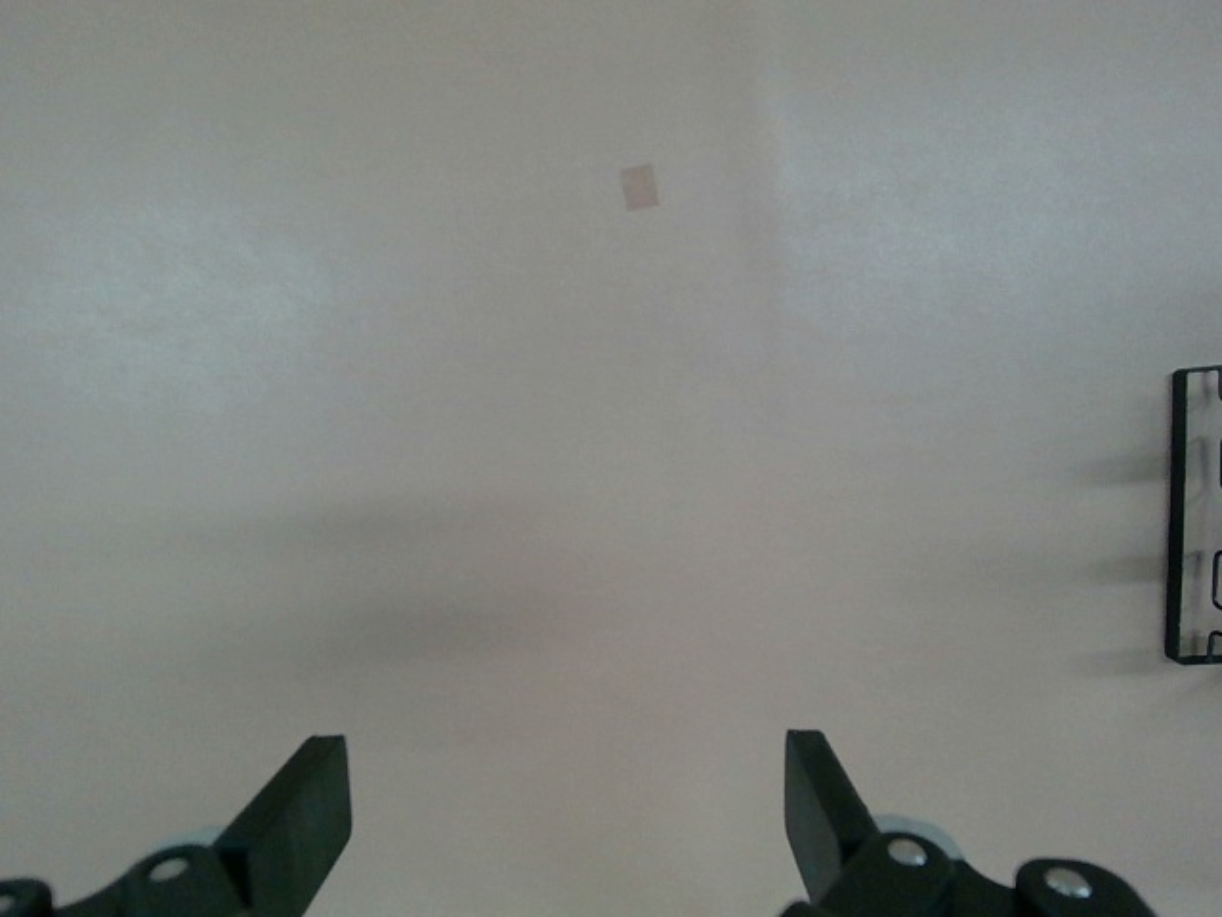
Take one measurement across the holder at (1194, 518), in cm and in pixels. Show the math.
Physical size ≈ 22.7 cm
Edges: (1193, 367), (1193, 663)
Size in the image = 663 - 367 = 296 px
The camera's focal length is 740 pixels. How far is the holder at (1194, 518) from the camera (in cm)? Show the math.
Depth = focal length · physical size / size in the image = 740 · 22.7 / 296 = 56.8 cm
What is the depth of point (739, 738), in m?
0.592
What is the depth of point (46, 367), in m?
0.567
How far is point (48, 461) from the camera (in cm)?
57.8
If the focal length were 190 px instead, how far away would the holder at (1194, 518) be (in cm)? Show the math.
Depth = focal length · physical size / size in the image = 190 · 22.7 / 296 = 14.6 cm
